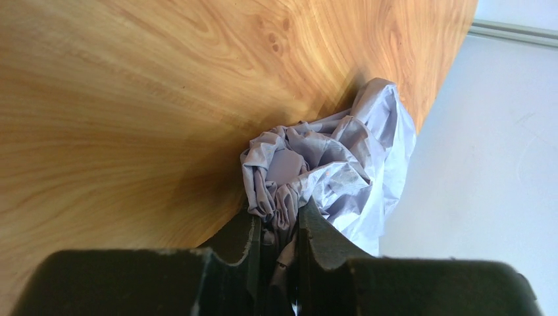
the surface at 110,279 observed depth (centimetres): 3.2
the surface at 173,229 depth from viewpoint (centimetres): 12.0
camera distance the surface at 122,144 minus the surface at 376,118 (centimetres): -11.6
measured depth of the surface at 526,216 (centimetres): 64.1
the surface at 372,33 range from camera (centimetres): 21.2
